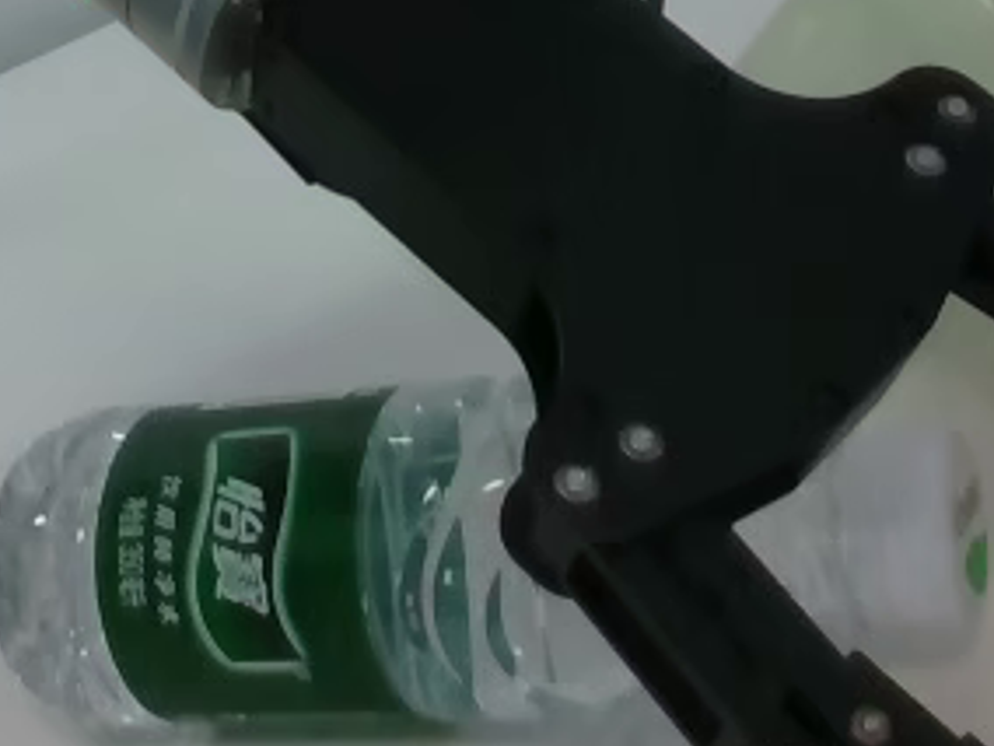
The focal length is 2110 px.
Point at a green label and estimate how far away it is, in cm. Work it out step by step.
Pixel: (229, 506)
Opposite edges: (234, 407), (258, 721)
Apparent size = √((258 - 234)² + (721 - 407)²) = 315 px
Real size ≈ 5.6 cm
Distance = focal length · real size / apparent size = 2110 · 5.6 / 315 = 37.5 cm
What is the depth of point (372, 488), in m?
0.36
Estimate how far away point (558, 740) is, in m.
0.38
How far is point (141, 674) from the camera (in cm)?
38.4
